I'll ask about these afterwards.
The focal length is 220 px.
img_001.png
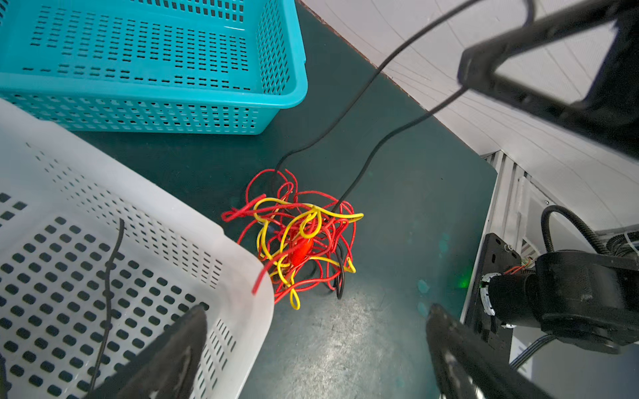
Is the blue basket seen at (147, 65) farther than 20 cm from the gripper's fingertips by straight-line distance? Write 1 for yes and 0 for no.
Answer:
1
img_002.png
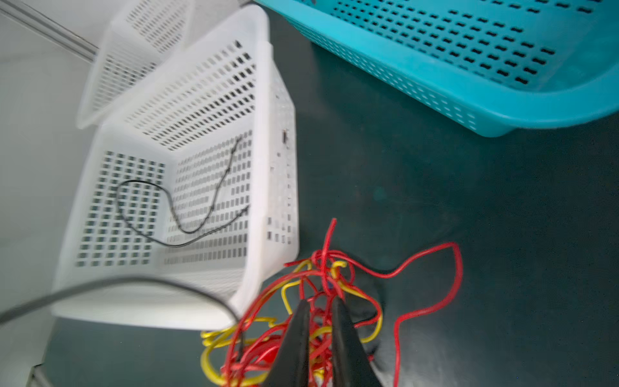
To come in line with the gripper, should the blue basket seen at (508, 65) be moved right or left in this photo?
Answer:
left
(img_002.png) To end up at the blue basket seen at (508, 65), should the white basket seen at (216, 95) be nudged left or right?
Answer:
right
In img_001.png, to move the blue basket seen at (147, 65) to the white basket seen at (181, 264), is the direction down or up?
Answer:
down
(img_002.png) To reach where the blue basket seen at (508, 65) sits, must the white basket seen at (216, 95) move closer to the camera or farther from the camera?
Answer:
closer
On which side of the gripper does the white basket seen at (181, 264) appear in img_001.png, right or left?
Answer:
left
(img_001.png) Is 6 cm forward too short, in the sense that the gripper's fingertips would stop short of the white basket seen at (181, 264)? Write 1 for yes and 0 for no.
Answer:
1
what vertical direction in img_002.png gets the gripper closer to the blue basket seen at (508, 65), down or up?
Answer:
up
